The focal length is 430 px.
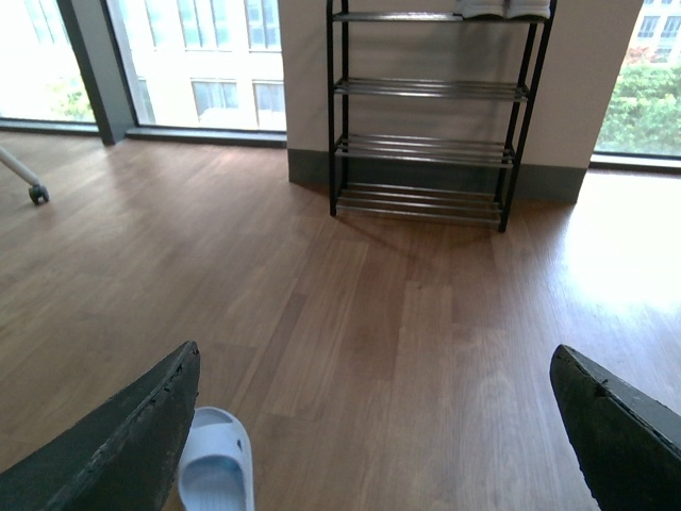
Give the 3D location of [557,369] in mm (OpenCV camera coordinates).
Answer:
(50, 25, 98)

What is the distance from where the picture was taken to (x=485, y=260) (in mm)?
1035

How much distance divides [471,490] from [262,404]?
335 mm

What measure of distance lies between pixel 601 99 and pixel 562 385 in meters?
1.287

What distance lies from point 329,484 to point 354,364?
21.8 centimetres

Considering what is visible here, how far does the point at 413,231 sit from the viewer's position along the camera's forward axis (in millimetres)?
1145

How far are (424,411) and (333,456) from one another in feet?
0.528

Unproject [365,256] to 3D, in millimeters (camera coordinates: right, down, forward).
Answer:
(61, -11, 1044)

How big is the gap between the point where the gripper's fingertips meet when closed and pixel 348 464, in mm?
568

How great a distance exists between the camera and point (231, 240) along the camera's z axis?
3.613 ft

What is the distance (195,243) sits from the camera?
109.0cm

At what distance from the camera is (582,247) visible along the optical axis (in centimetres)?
108.1

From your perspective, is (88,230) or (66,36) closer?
(88,230)

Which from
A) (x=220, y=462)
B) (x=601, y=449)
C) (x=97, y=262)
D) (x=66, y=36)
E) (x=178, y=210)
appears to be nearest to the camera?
(x=601, y=449)

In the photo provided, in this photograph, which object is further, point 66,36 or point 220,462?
point 66,36

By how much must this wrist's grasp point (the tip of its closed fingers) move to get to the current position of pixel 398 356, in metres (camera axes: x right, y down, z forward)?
(0.097, 0.151, 0.671)

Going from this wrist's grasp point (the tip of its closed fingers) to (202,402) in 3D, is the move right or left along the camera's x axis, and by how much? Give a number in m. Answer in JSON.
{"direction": "left", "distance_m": 0.233}

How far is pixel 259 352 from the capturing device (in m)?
0.776

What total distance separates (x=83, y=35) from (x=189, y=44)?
369 millimetres

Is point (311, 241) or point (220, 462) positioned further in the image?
point (311, 241)

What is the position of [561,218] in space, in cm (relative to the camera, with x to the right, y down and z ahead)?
(63.3, -12.0, 121.0)

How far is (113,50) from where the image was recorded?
5.407 ft

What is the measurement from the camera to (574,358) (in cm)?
9.2

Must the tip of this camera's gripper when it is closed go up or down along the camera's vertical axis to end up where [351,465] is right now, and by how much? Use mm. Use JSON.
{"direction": "down", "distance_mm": 270}

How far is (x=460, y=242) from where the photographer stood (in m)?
1.101

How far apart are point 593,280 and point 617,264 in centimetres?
11.5

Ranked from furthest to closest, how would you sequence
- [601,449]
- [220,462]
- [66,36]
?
[66,36] > [220,462] > [601,449]
